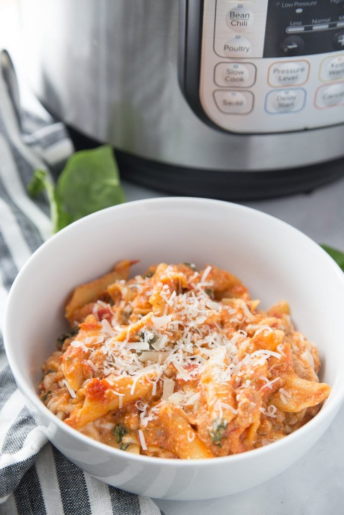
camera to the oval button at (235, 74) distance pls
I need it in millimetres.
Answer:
Looks like 539 mm.
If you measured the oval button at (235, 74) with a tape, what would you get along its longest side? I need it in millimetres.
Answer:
It comes to about 23 mm.
